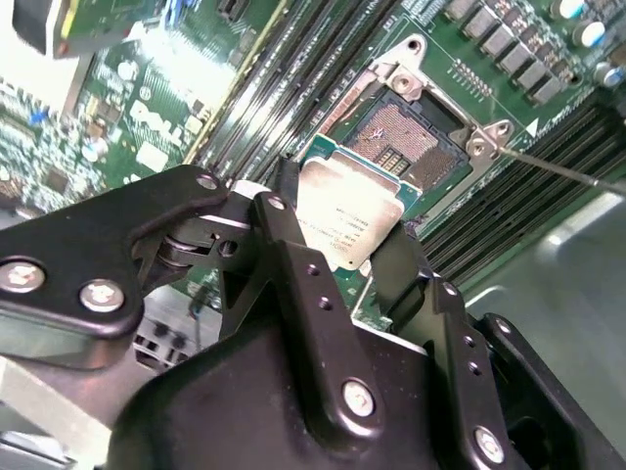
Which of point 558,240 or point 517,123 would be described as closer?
point 517,123

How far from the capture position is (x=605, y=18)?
148mm

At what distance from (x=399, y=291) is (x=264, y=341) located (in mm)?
71

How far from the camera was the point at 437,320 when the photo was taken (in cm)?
10.1

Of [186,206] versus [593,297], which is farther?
[593,297]

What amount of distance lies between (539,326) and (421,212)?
0.253 feet

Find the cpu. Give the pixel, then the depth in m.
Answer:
[350, 201], 0.144 m

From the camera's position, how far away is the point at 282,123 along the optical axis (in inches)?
6.98

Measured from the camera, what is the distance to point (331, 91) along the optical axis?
0.554 feet

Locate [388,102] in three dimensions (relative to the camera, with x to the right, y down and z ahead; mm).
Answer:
(33, -57, 168)

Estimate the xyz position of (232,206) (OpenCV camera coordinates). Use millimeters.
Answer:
(-22, -7, 108)

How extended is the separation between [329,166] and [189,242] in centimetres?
5.8

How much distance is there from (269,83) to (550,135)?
127 mm

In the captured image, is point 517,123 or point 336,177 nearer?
point 336,177

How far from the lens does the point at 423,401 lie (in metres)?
0.077

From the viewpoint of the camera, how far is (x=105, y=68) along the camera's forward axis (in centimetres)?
17.0

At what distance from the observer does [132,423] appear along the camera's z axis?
0.052m

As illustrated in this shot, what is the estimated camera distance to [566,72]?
0.159m
